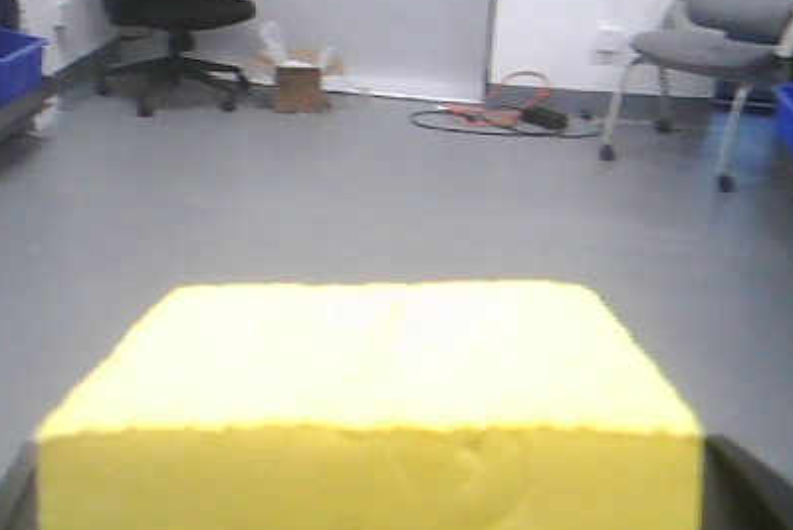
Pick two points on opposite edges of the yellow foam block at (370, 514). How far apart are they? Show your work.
Real size ≈ 5.2 cm
Opposite edges: (38, 514), (700, 514)
Apparent size = 700 - 38 = 662 px
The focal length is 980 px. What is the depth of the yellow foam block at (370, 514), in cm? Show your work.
Depth = focal length · real size / apparent size = 980 · 5.2 / 662 = 7.7 cm
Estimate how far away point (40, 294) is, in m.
2.362
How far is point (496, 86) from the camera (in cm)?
405.5
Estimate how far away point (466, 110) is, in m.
4.027
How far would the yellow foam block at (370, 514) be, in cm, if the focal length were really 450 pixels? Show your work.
Depth = focal length · real size / apparent size = 450 · 5.2 / 662 = 3.5 cm
